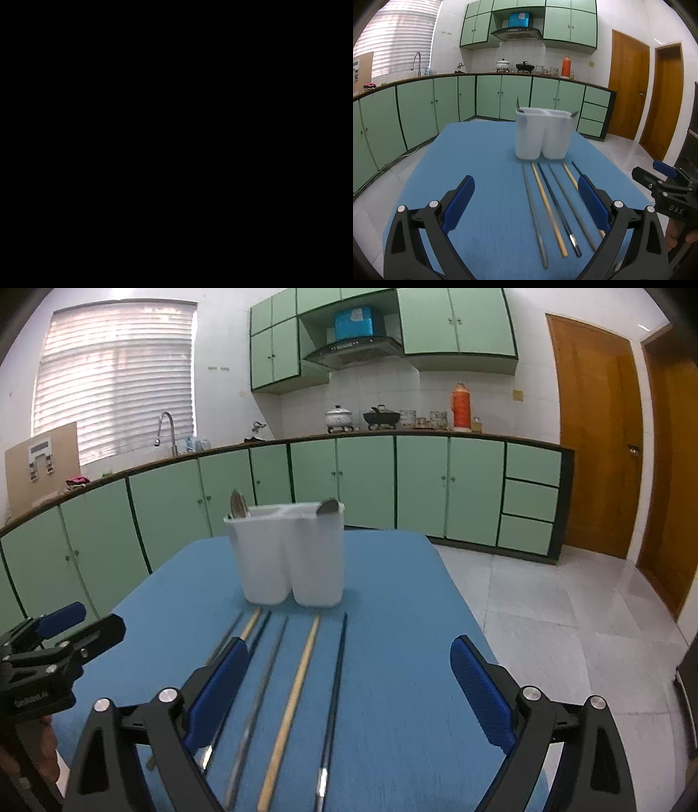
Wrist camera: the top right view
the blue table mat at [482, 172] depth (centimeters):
28.2
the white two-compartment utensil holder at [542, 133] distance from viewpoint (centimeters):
32.3
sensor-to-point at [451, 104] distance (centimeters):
151.2
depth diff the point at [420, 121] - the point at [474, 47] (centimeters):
-89.2
